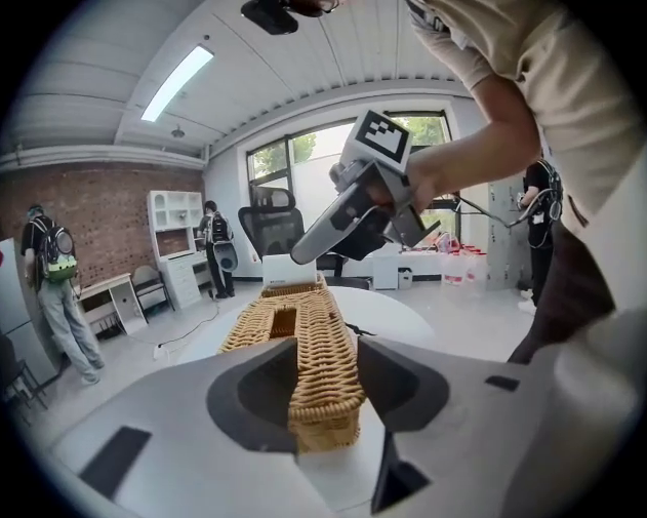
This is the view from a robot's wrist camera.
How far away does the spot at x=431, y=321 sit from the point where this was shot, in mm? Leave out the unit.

1154

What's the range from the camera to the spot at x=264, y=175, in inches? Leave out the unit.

104.7

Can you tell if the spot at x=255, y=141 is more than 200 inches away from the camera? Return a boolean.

false

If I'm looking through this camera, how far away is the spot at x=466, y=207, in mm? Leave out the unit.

1575

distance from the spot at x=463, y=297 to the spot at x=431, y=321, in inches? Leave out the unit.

26.1

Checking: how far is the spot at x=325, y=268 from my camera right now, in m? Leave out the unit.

1.679

